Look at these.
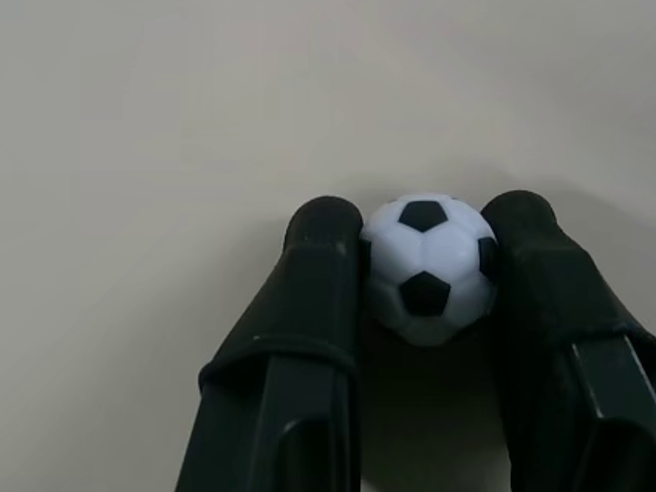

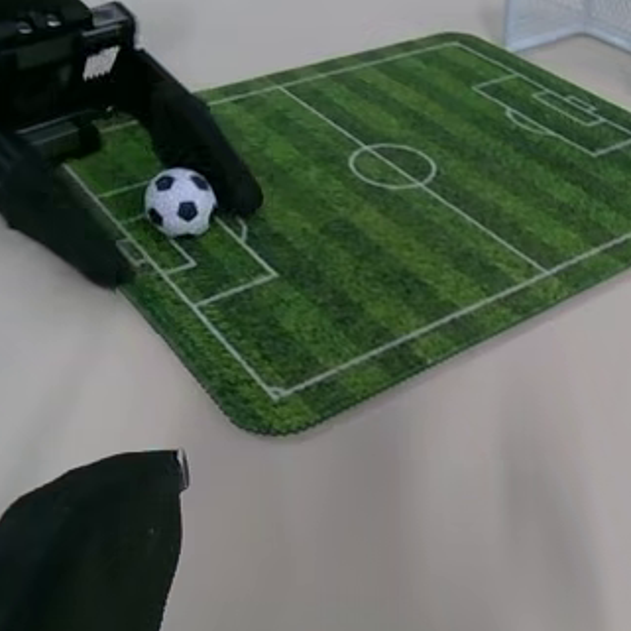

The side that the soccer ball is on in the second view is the left.
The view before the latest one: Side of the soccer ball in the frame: right.
